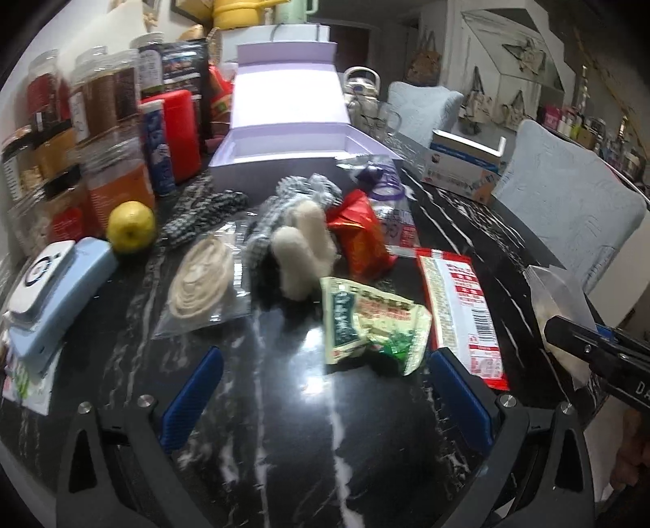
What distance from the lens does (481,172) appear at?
30.2 centimetres

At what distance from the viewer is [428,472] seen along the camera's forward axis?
0.302 feet

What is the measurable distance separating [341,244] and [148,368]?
16.4 cm

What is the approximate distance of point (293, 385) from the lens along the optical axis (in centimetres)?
13.1

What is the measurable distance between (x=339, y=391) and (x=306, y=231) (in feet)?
0.318

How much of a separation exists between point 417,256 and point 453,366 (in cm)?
14.3

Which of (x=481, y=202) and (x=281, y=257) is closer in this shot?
(x=281, y=257)

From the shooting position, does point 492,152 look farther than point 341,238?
Yes

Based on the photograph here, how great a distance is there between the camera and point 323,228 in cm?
15.9

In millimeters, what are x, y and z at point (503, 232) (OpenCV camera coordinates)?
(247, -58, 275)

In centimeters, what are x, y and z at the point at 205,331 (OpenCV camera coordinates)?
(-8.0, 3.9, 15.3)

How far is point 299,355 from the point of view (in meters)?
0.146

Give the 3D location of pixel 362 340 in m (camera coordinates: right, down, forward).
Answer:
(0.022, 0.037, 0.136)

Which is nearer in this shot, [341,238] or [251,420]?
[251,420]

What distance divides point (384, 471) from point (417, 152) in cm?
62.1

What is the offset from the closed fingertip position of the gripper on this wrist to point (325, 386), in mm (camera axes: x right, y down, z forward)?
(1, 29, 1)

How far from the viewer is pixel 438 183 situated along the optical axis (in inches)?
13.79

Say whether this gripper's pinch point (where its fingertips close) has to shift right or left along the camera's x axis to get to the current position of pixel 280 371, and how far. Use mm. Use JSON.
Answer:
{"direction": "left", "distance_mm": 25}

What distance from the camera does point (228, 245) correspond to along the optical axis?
6.44 inches

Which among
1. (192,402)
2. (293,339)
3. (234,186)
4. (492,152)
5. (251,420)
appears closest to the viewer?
(192,402)

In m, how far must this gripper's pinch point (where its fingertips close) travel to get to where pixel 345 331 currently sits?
0.016

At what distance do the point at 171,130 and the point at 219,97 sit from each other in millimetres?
175

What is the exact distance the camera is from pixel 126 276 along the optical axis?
0.600 feet

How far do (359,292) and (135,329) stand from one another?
16.6 cm

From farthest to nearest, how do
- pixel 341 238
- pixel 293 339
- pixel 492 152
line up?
pixel 492 152, pixel 341 238, pixel 293 339

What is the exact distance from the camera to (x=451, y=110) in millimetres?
512

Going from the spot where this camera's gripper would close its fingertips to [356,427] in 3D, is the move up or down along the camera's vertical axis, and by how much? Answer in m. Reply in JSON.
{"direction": "down", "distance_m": 0.047}
